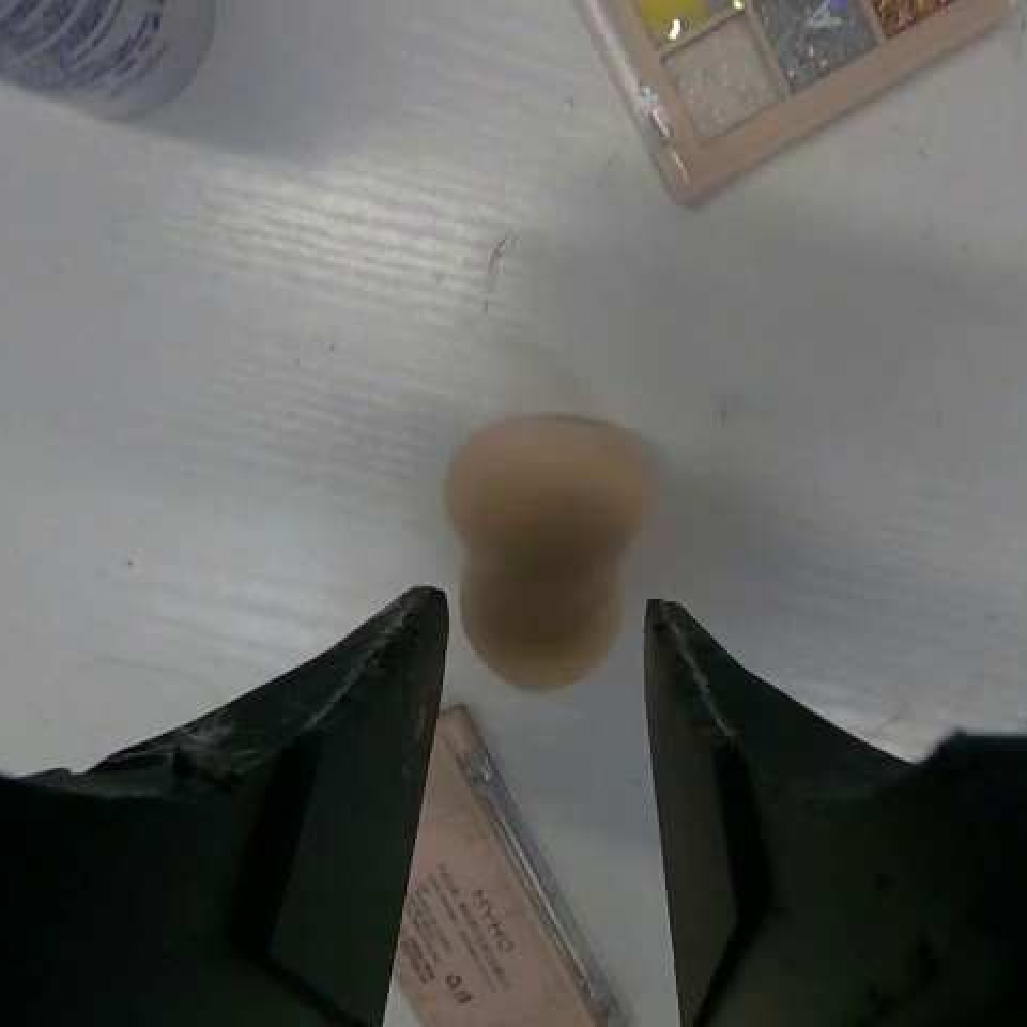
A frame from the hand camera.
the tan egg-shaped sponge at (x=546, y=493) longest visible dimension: 2.1 in
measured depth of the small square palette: 6.2 in
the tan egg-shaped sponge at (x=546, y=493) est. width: 1.3 in
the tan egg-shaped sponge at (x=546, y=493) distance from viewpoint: 6.0 in
